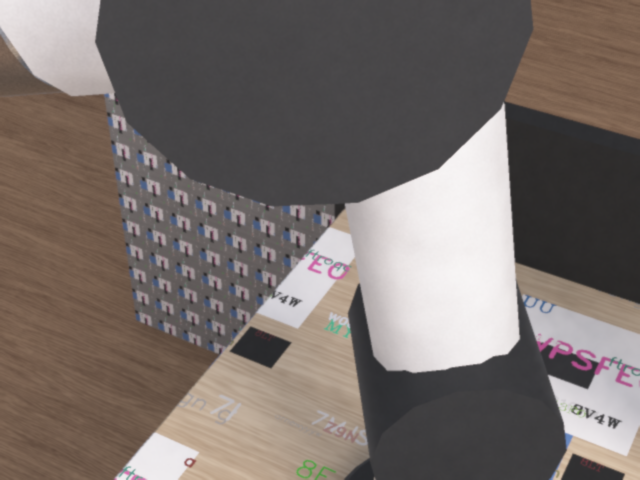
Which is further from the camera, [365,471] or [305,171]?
[365,471]

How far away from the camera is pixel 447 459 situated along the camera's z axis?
1.689 ft

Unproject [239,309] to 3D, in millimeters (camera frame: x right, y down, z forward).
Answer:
(-130, 112, 1776)

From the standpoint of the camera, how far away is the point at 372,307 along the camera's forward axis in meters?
0.497

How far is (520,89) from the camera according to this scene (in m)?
2.533

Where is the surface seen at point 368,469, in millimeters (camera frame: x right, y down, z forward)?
(29, 138, 660)

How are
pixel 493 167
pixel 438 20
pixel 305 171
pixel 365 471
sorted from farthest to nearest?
pixel 365 471, pixel 493 167, pixel 305 171, pixel 438 20

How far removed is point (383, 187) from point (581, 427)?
51.5 cm

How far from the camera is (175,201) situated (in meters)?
1.699

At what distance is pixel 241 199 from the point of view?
162.3 cm

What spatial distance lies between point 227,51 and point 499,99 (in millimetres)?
62

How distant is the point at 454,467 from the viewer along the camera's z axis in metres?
0.519

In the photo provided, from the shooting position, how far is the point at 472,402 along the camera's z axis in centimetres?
49.0

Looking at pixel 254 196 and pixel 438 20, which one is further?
pixel 254 196

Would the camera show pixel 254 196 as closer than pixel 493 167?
Yes

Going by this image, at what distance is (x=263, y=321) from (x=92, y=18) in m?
0.555

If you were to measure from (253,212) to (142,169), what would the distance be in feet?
0.654

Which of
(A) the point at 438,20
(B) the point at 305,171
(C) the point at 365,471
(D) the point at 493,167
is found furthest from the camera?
(C) the point at 365,471

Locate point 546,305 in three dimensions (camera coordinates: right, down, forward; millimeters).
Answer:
(169, 49, 822)

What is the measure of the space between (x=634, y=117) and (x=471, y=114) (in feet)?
7.572

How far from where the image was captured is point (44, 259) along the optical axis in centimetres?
206.8

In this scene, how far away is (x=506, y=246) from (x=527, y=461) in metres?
0.113

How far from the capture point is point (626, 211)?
2.564 feet
